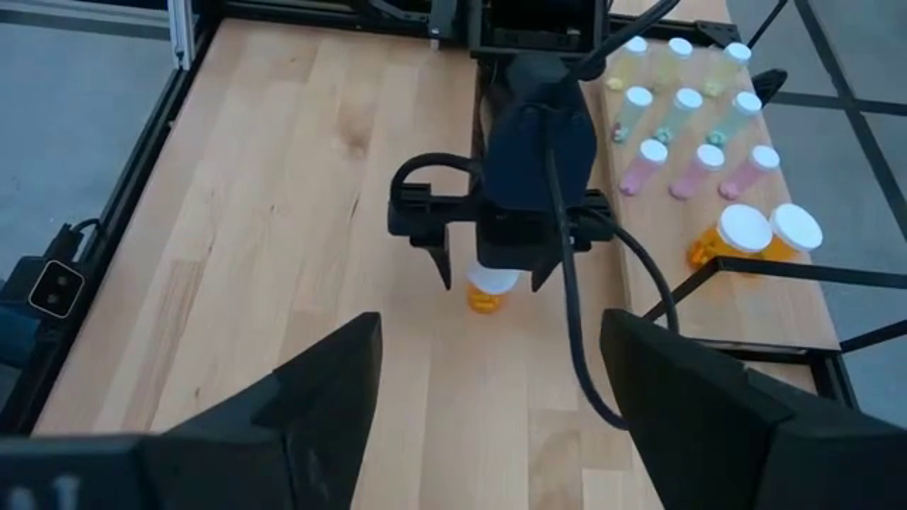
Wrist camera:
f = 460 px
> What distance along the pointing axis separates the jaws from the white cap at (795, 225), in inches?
11.3 in
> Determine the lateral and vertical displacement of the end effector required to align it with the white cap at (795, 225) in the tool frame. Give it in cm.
right: 29.1 cm; down: 6.3 cm
